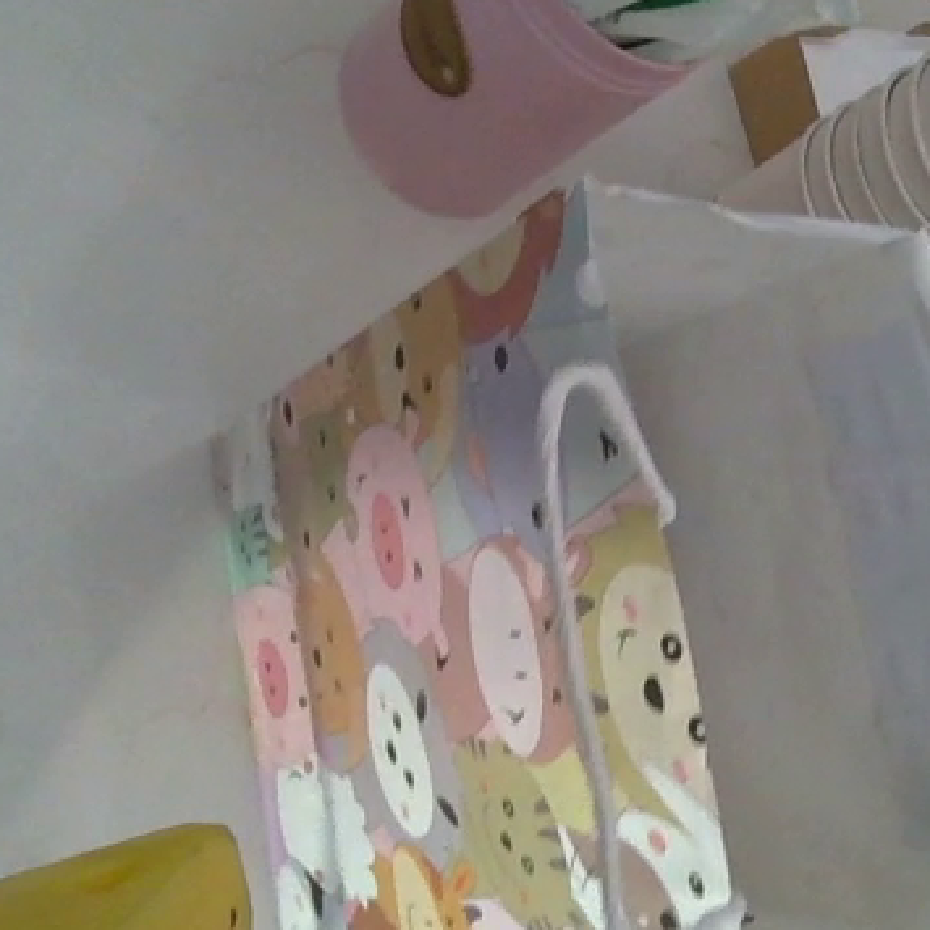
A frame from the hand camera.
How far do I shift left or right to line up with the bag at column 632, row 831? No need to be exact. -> 8 mm right, approximately.
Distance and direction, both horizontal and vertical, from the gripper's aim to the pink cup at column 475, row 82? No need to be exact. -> It needs 48 mm left and 40 mm up.
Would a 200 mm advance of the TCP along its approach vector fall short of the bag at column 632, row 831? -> No.
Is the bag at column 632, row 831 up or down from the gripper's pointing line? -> Go down.
